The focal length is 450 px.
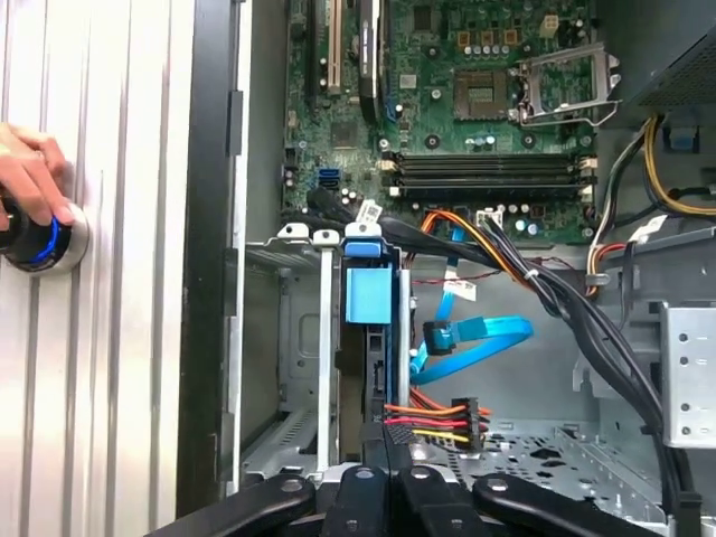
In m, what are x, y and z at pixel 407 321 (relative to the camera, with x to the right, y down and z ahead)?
(0.026, 0.024, 0.225)

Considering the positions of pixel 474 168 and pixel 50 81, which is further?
pixel 50 81

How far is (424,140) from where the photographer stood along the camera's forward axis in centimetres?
35.6

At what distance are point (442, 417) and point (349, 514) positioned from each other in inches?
4.85

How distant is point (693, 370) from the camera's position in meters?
0.192

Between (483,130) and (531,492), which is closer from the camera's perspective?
(531,492)

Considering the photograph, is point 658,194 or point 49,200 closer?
point 658,194

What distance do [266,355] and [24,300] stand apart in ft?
0.819

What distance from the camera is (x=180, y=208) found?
39.3 cm

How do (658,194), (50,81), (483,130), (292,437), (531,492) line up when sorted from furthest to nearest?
1. (50,81)
2. (483,130)
3. (658,194)
4. (292,437)
5. (531,492)

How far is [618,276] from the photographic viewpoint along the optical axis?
11.70 inches

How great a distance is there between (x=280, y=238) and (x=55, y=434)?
32.6cm

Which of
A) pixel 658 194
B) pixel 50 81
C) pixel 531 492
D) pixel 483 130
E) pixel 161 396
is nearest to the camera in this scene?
pixel 531 492

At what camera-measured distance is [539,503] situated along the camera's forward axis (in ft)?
0.344

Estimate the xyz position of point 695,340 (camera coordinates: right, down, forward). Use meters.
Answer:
(0.149, 0.029, 0.192)

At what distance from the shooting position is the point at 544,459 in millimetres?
295

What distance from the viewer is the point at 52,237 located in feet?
1.215

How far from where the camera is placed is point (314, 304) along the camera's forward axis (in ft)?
1.215

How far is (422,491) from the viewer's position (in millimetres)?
108

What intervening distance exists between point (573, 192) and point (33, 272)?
0.451 metres

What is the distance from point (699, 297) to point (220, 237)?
0.784ft

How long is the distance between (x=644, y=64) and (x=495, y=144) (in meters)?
0.107

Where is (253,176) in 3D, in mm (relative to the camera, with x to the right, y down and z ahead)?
(-66, -63, 288)
